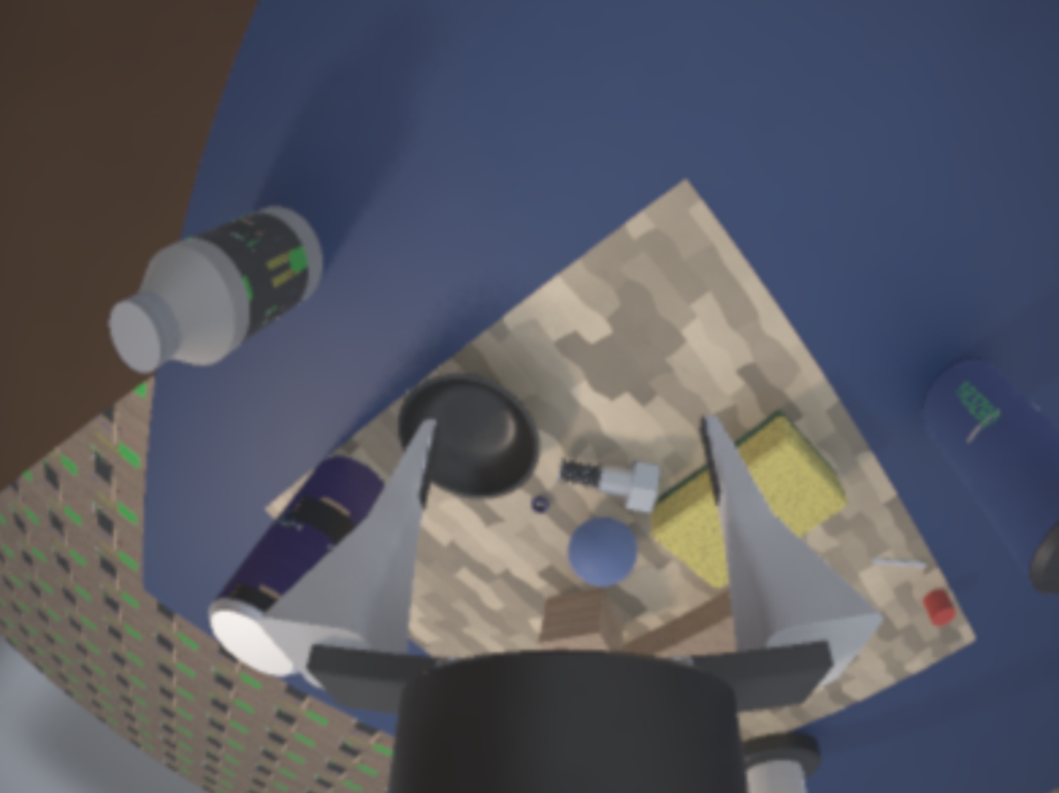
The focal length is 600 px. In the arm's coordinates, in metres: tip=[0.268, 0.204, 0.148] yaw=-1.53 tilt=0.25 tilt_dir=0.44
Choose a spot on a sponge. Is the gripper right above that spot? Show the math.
Sponge: at (778, 477)
Going straight down, the gripper lands at: (604, 268)
Error right in the image: about 0.089 m
Error up in the image: about -0.097 m
Image right, in the arm's axes = (cos(yaw), sin(yaw)) = (cos(-1.53), sin(-1.53)) = (0.041, -0.999)
Image up, in the arm's axes = (-sin(yaw), cos(yaw)) = (0.999, 0.041)
Move = error right * image right + error up * image up = 0.089 * (0.041, -0.999) + (-0.097) * (0.999, 0.041) = (-0.093, -0.093) m
Goal = tip + move = (0.268, 0.204) + (-0.093, -0.093) = (0.175, 0.111) m
Length of the move = sqrt((-0.093)^2 + (-0.093)^2) = 0.132 m
Lined up (within 0.02 m)? 0.132 >= 0.02, so no
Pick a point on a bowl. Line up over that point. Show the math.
Bowl: at (475, 434)
Going straight down, the gripper lands at: (604, 268)
Error right in the image: about -0.070 m
Error up in the image: about -0.093 m
Image right, in the arm's axes = (cos(yaw), sin(yaw)) = (cos(-1.53), sin(-1.53)) = (0.041, -0.999)
Image up, in the arm's axes = (-sin(yaw), cos(yaw)) = (0.999, 0.041)
Move = error right * image right + error up * image up = -0.070 * (0.041, -0.999) + (-0.093) * (0.999, 0.041) = (-0.096, 0.066) m
Goal = tip + move = (0.268, 0.204) + (-0.096, 0.066) = (0.172, 0.270) m
Length of the move = sqrt((-0.096)^2 + 0.066^2) = 0.116 m
Lined up before moving (within 0.02 m)? 0.116 >= 0.02, so no
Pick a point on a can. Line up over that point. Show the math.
Can: at (291, 556)
Going straight down, the gripper lands at: (604, 268)
Error right in the image: about -0.146 m
Error up in the image: about -0.117 m
Image right, in the arm's axes = (cos(yaw), sin(yaw)) = (cos(-1.53), sin(-1.53)) = (0.041, -0.999)
Image up, in the arm's axes = (-sin(yaw), cos(yaw)) = (0.999, 0.041)
Move = error right * image right + error up * image up = -0.146 * (0.041, -0.999) + (-0.117) * (0.999, 0.041) = (-0.123, 0.141) m
Goal = tip + move = (0.268, 0.204) + (-0.123, 0.141) = (0.145, 0.345) m
Length of the move = sqrt((-0.123)^2 + 0.141^2) = 0.187 m
Lined up before moving (within 0.02 m)? 0.187 >= 0.02, so no
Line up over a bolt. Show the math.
Bolt: at (616, 480)
Going straight down, the gripper lands at: (604, 268)
Error right in the image: about 0.007 m
Error up in the image: about -0.108 m
Image right, in the arm's axes = (cos(yaw), sin(yaw)) = (cos(-1.53), sin(-1.53)) = (0.041, -0.999)
Image up, in the arm's axes = (-sin(yaw), cos(yaw)) = (0.999, 0.041)
Move = error right * image right + error up * image up = 0.007 * (0.041, -0.999) + (-0.108) * (0.999, 0.041) = (-0.108, -0.011) m
Goal = tip + move = (0.268, 0.204) + (-0.108, -0.011) = (0.160, 0.193) m
Length of the move = sqrt((-0.108)^2 + (-0.011)^2) = 0.109 m
Lined up before moving (within 0.02 m)? 0.109 >= 0.02, so no
